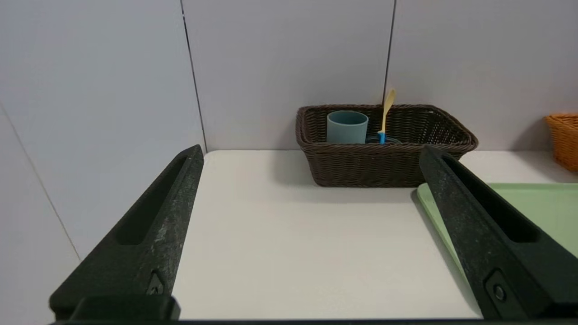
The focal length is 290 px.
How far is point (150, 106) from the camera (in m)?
0.46
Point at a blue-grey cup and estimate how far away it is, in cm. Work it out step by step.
Pixel: (346, 133)
Edge pixels: (327, 127), (366, 127)
Apparent size = 366 - 327 = 39 px
Real size ≈ 6.6 cm
Depth = focal length × real size / apparent size = 290 × 6.6 / 39 = 49.1 cm
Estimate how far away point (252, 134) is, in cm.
67.4
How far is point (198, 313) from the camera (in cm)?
32.2
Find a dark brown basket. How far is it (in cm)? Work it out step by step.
Pixel: (370, 165)
Edge pixels: (300, 146), (477, 146)
Apparent size = 477 - 300 = 177 px
Real size ≈ 27.3 cm
Depth = focal length × real size / apparent size = 290 × 27.3 / 177 = 44.7 cm
